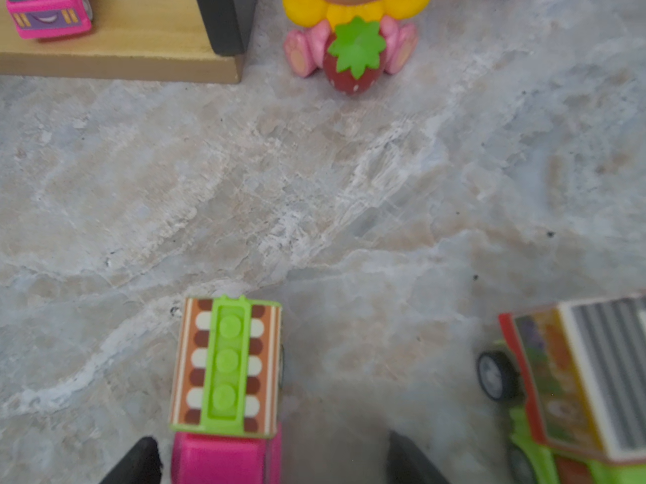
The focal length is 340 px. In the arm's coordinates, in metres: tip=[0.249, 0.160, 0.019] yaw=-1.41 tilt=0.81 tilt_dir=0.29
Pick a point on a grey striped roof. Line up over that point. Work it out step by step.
Grey striped roof: at (613, 404)
Going straight down, the gripper lands at: (269, 455)
Error right in the picture: about 0.074 m
Error up in the picture: about 0.014 m
Picture right, in the arm's axes = (cos(yaw), sin(yaw)) = (cos(-1.41), sin(-1.41)) = (0.160, -0.987)
Picture up, in the arm's axes = (-sin(yaw), cos(yaw)) = (0.987, 0.160)
Move = error right * picture right + error up * picture up = 0.074 * (0.160, -0.987) + 0.014 * (0.987, 0.160) = (0.026, -0.071) m
Goal = tip + move = (0.249, 0.160) + (0.026, -0.071) = (0.275, 0.089) m
Length of the move = sqrt(0.026^2 + (-0.071)^2) = 0.076 m
Already lined up (within 0.02 m)? 0.076 >= 0.02, so no
